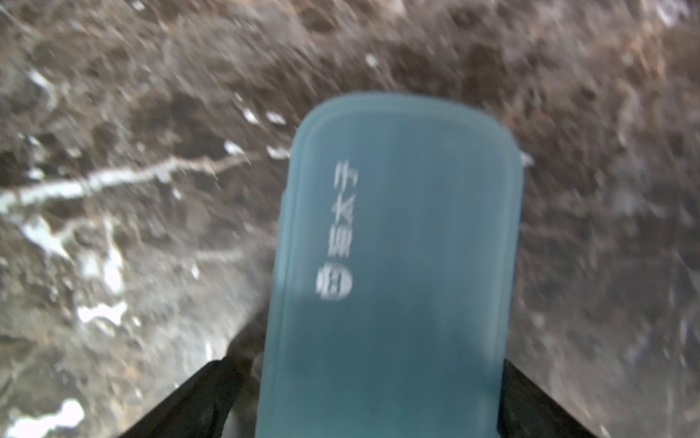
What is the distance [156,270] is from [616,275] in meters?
0.171

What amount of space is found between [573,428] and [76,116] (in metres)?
0.183

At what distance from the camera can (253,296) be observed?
0.098m

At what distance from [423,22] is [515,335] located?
11.1cm

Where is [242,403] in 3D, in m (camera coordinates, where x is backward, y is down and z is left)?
(-0.099, 0.065, 0.041)

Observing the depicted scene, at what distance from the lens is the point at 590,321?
93 mm

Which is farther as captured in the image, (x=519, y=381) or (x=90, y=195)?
(x=90, y=195)

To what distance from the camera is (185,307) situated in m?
0.100

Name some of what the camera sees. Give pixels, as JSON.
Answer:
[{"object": "light blue case", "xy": [401, 224]}]

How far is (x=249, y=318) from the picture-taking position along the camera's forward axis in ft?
0.323

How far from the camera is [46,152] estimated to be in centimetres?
10.2

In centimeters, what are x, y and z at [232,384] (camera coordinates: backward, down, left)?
(-9.6, 5.7, 4.3)

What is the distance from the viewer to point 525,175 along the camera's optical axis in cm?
9.4

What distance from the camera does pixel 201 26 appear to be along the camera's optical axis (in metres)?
0.098

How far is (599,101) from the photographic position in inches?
3.61

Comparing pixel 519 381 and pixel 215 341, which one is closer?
pixel 519 381

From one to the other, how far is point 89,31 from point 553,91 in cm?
17.5
